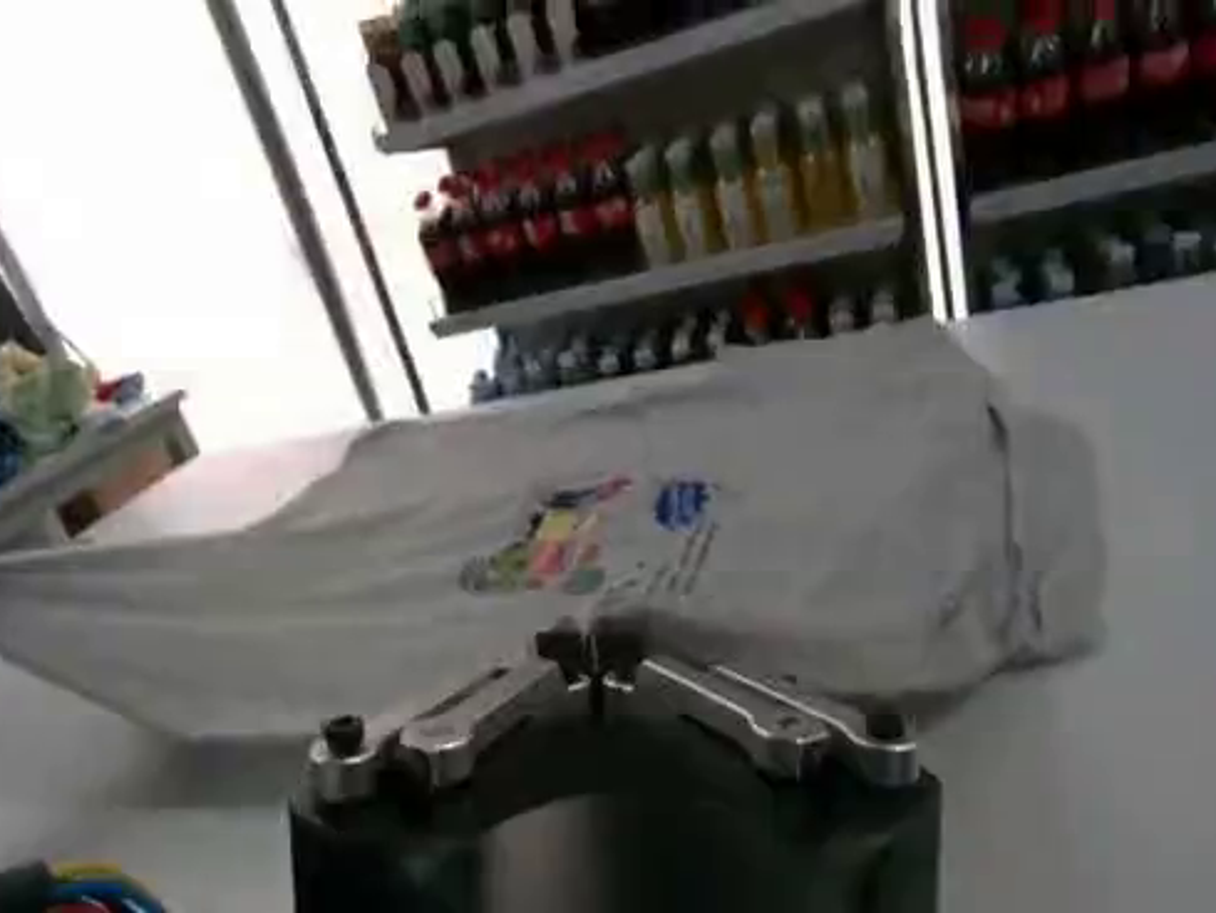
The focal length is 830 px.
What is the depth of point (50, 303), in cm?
288.0
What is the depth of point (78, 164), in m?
2.568
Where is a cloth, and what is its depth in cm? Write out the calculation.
Position in the image: (810, 499)
Opposite edges: (8, 657), (1093, 482)
Apparent size = √((1093 − 8)² + (657 − 482)²) = 1099 px
Real size ≈ 57.4 cm
Depth = focal length × real size ÷ apparent size = 830 × 57.4 ÷ 1099 = 43.4 cm
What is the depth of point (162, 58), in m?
2.312
